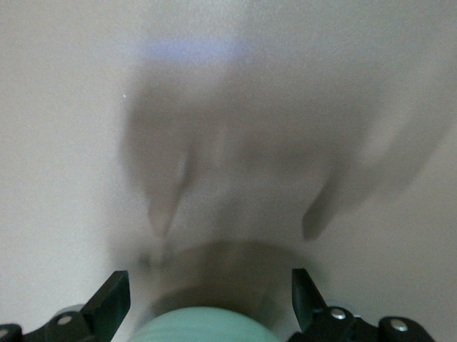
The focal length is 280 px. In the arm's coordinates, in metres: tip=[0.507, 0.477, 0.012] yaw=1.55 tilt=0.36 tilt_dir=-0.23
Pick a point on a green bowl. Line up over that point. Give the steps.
Green bowl: pixel (204, 328)
Where the gripper would land: (213, 262)
Offset right in the picture ≈ -0.003 m
Offset up in the picture ≈ -0.021 m
Picture right, in the arm's axes = (cos(yaw), sin(yaw)) = (cos(1.55), sin(1.55)) = (0.021, 1.000)
Picture up, in the arm's axes = (-sin(yaw), cos(yaw)) = (-1.000, 0.021)
Move = offset right · picture right + offset up · picture up = -0.003 · (0.021, 1.000) + (-0.021) · (-1.000, 0.021) = (0.021, -0.003) m
New position = tip + move = (0.507, 0.477) + (0.021, -0.003) = (0.528, 0.474) m
Distance to move = √(0.021² + (-0.003)²) = 0.021 m
Lined up already (within 0.02 m)? 0.021 ≥ 0.02, so no
